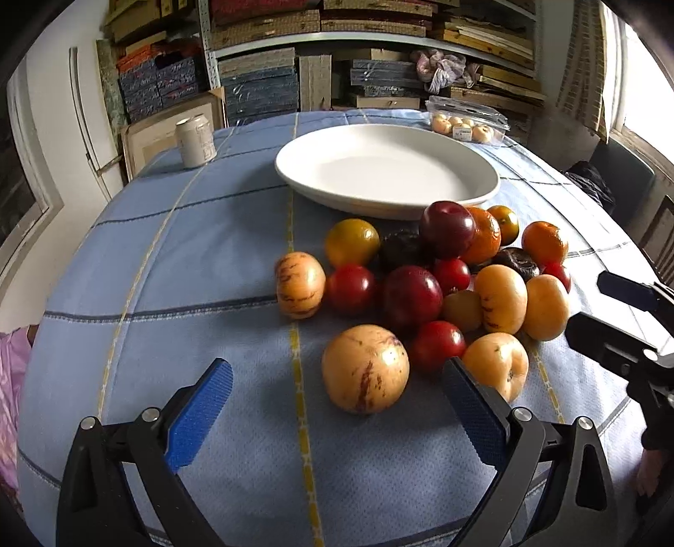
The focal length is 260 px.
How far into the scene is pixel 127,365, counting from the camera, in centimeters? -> 13.7 centimeters.
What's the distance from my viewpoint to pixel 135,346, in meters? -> 0.149 meters.
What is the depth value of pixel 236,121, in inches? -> 45.1 inches.
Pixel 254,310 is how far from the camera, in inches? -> 6.7 inches.
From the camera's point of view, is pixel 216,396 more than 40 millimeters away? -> Yes.
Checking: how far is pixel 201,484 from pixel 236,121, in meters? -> 1.482 meters.
